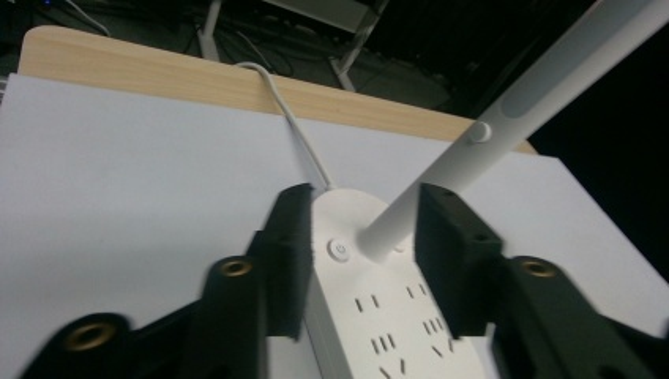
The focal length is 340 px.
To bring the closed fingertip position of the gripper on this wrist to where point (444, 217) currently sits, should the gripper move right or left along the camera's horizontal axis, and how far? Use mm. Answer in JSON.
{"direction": "right", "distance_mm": 17}

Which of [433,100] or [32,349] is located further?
[433,100]

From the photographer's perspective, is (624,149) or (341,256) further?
(624,149)

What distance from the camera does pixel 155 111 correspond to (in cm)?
25.6

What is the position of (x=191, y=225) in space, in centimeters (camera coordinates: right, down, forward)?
(-8.9, 2.3, 21.4)

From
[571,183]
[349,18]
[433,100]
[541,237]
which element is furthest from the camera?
[433,100]

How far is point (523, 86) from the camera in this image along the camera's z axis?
14.5 centimetres

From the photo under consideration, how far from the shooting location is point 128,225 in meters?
0.195

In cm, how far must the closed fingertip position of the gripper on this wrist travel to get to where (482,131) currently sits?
8.0

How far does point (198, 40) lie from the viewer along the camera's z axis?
1.566 m

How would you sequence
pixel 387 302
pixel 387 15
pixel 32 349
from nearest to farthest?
pixel 32 349 → pixel 387 302 → pixel 387 15

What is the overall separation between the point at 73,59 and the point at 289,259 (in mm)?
316

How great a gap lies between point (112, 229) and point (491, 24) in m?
2.711

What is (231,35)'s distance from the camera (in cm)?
175.7

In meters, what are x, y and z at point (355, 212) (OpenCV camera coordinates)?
(0.017, 0.017, 0.248)

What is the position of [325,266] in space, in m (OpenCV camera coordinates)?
(-0.004, 0.047, 0.207)

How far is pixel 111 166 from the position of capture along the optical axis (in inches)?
8.33

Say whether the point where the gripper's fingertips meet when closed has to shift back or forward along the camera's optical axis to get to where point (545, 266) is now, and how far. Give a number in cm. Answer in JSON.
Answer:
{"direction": "back", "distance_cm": 4.5}

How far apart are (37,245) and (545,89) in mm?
245

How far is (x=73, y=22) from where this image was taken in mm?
1221

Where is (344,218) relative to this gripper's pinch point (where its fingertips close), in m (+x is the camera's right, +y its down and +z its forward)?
(-0.002, 0.014, 0.127)

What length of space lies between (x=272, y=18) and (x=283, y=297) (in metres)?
2.211

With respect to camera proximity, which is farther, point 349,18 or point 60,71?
point 349,18

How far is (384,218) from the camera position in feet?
0.694

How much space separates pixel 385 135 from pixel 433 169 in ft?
0.736

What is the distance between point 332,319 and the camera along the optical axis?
18.8 centimetres

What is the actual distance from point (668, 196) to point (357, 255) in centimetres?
88.7
